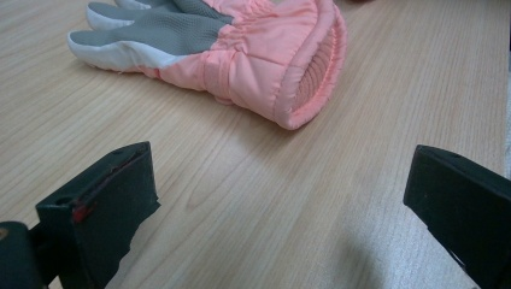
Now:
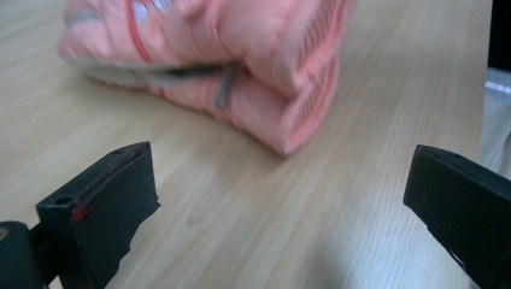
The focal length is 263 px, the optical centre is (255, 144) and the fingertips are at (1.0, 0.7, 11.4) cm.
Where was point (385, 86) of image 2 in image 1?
[396, 60]
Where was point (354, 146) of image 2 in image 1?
[366, 122]
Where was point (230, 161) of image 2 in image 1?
[232, 142]
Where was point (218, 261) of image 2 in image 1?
[219, 248]
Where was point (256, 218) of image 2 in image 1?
[259, 201]
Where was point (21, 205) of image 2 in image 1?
[13, 194]
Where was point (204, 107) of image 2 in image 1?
[203, 88]
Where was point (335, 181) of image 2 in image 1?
[345, 159]
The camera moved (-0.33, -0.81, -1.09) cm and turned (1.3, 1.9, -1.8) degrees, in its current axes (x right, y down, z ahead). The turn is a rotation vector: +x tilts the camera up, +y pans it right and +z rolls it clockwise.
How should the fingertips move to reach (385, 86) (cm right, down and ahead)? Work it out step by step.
Same point in image 1: (396, 60)
Lens distortion: small
Corrected for the turn = (396, 60) rotated by (-1.3, -1.9, 1.8) degrees = (386, 72)
Parallax in y = 72 - 86 = -14 px
Pixels from centre = 72 - 144 = -72 px
Depth = (focal length * move down - pixels from centre * move ahead) / parallax = (263 * (-0.81) - (-72) * (-1.09)) / (-14) = (-213.03 - 78.48) / (-14) = -291.51 / (-14) = 20.8 cm
Right of the camera = (x - centre x) * depth / focal length = (385 - 255) * 20.8 / 263 = 10.3 cm
Down from the camera = (y - centre y) * depth / focal length = (86 - 144) * 20.8 / 263 = -4.6 cm
From the fingertips = (right, down, depth) - fingertips = (10.3, -4.6, 20.8) - (1.0, 0.7, 11.4) = (9.3, -5.3, 9.4) cm
Between the fingers? no
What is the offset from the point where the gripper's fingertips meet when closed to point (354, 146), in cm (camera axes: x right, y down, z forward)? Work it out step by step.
Same point in image 1: (366, 122)
Lens distortion: small
Corrected for the turn = (366, 122) rotated by (-1.3, -1.9, 1.8) degrees = (356, 132)
Parallax in y = 132 - 146 = -14 px
Pixels from centre = 132 - 144 = -12 px
Depth = (focal length * move down - pixels from centre * move ahead) / parallax = (263 * (-0.81) - (-12) * (-1.09)) / (-14) = (-213.03 - 13.08) / (-14) = -226.11 / (-14) = 16.2 cm
Right of the camera = (x - centre x) * depth / focal length = (354 - 255) * 16.2 / 263 = 6.1 cm
Down from the camera = (y - centre y) * depth / focal length = (146 - 144) * 16.2 / 263 = 0.1 cm
From the fingertips = (right, down, depth) - fingertips = (6.1, 0.1, 16.2) - (1.0, 0.7, 11.4) = (5.1, -0.6, 4.8) cm
Between the fingers? no
